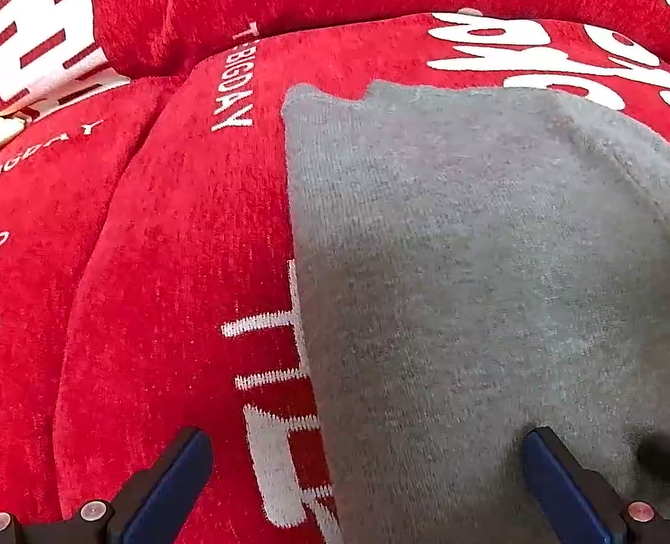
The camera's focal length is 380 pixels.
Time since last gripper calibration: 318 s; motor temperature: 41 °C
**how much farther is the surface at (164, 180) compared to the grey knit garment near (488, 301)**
Approx. 13.2 cm.

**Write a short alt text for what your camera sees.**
Grey cloth on red fabric with white lettering

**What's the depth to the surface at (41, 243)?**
Approx. 25.0 cm.

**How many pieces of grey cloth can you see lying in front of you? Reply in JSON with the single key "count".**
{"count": 1}

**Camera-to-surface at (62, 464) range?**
Approx. 16.7 cm.

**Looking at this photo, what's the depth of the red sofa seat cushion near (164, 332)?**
Approx. 17.8 cm.

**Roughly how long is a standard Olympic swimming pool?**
50 metres

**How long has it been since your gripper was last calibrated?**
318 s

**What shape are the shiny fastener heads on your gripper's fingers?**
Round

